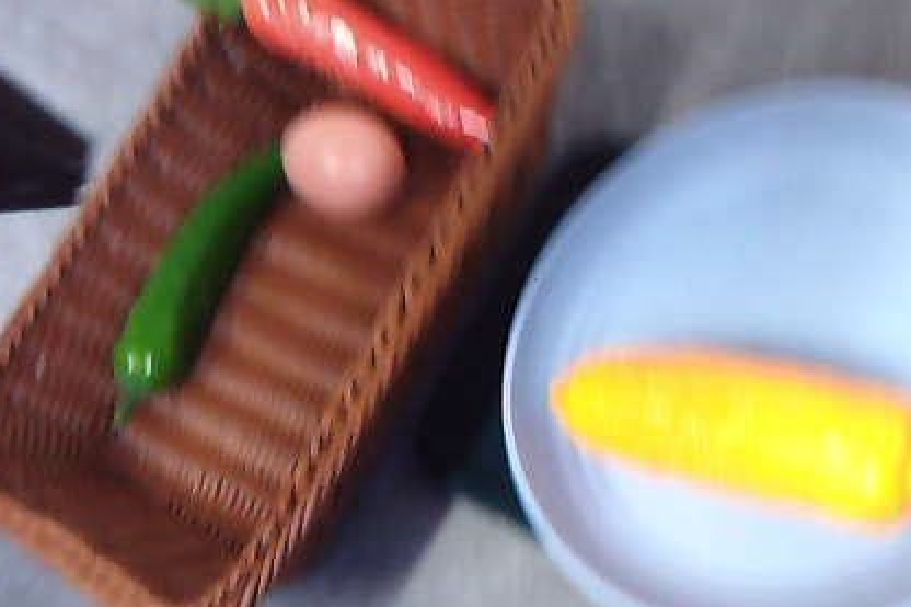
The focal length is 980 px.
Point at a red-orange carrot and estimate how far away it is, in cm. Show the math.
Pixel: (364, 47)
Edges: (345, 86), (389, 23)
Apparent size = √((389 − 345)² + (86 − 23)²) = 77 px
Real size ≈ 3.3 cm
Distance = focal length × real size ÷ apparent size = 980 × 3.3 ÷ 77 = 42.0 cm
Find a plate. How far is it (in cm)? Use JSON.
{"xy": [835, 196], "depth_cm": 36.9}
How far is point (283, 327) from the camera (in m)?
0.444
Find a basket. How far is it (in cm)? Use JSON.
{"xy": [307, 349], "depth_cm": 43.6}
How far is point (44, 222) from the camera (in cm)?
55.0
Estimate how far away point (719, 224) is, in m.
0.385
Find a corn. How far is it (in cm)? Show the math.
Pixel: (745, 428)
Edges: (731, 492), (764, 358)
Apparent size = √((764 − 731)² + (492 − 358)²) = 138 px
Real size ≈ 4.6 cm
Distance = focal length × real size ÷ apparent size = 980 × 4.6 ÷ 138 = 32.7 cm
